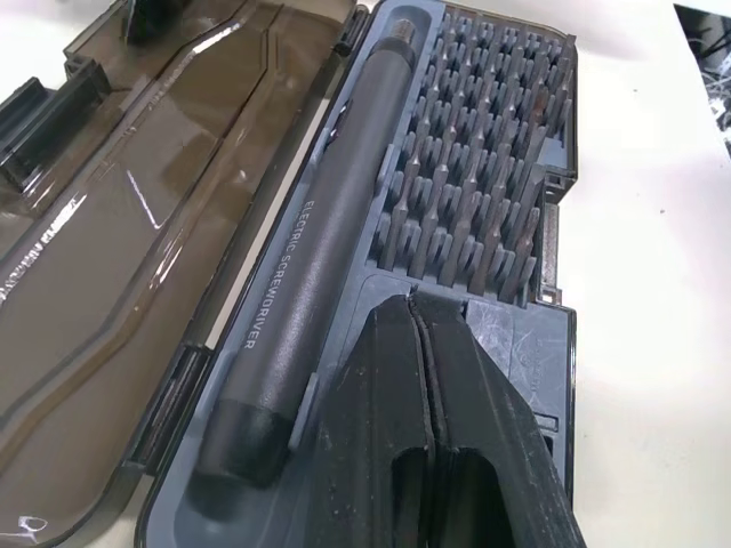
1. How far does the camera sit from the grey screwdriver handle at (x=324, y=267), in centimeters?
10.2 cm.
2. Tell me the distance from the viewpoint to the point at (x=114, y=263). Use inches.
4.5 in.
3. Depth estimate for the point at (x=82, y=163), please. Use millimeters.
132 mm.
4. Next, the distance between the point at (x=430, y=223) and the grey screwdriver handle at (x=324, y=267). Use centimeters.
3.2 cm.
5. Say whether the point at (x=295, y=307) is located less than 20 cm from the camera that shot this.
Yes.
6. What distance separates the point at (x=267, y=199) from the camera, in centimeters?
12.8 cm.
